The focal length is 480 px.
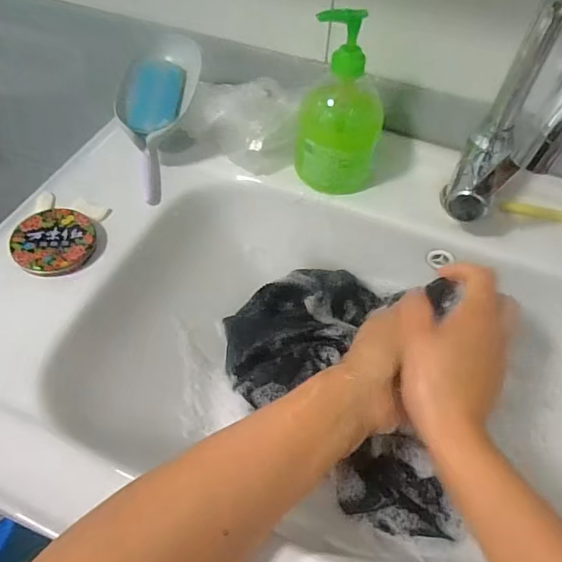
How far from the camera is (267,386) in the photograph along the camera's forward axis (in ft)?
1.49

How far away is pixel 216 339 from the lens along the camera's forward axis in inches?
19.79

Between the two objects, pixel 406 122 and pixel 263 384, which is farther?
pixel 406 122

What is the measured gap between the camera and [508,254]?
477 mm

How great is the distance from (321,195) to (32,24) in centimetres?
64.8

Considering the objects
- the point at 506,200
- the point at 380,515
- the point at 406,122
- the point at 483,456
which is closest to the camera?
the point at 483,456

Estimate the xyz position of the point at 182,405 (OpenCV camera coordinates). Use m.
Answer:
(-0.091, 0.114, 0.446)

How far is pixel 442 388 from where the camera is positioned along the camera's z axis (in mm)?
324

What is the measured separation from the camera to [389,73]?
48.9cm

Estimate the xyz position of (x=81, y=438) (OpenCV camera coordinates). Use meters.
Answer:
(-0.155, 0.123, 0.377)

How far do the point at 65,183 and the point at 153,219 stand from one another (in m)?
0.10

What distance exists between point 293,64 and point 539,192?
0.30 metres

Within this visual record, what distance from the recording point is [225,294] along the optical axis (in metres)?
0.52

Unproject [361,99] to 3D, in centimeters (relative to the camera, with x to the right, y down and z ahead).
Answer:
(7.6, -17.0, 45.4)

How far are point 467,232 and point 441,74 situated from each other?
156 millimetres

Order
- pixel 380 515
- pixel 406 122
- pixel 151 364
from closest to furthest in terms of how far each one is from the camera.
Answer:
1. pixel 380 515
2. pixel 151 364
3. pixel 406 122

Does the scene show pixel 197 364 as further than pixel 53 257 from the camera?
Yes

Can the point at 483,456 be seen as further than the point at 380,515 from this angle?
No

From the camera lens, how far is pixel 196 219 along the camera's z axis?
513mm

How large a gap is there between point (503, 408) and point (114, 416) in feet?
1.23

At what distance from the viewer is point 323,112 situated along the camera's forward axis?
0.46 meters

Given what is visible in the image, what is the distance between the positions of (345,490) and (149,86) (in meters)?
0.41

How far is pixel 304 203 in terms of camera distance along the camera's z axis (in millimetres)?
506
